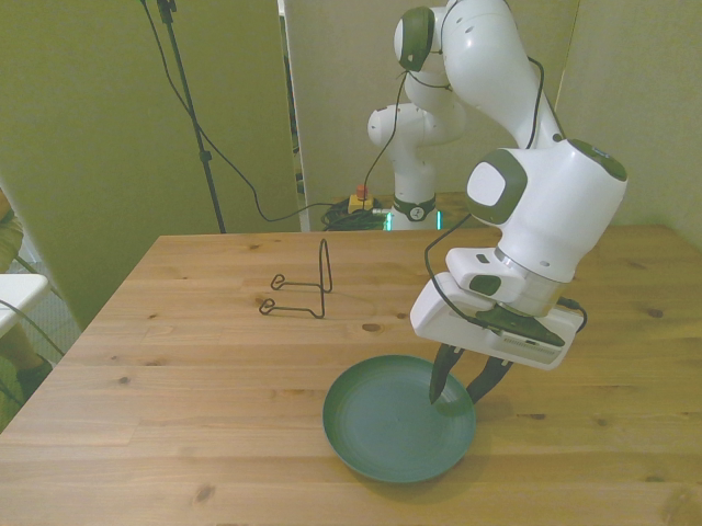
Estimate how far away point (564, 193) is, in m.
0.41
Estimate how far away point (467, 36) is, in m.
0.59
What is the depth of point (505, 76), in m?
0.58
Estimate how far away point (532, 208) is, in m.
0.44
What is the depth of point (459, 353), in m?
0.52
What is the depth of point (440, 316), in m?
0.48
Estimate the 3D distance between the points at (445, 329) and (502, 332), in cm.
6.8
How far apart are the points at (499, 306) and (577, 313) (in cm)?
10.9
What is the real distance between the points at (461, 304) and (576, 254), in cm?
12.7
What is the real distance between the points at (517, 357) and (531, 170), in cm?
22.1
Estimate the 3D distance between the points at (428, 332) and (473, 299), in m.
0.07
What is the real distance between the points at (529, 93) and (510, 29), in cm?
9.2
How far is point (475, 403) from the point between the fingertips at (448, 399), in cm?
3.5
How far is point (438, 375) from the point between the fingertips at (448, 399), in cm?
5.6
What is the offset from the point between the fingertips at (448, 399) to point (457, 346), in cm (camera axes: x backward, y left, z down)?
5.2, 0.0, -8.0
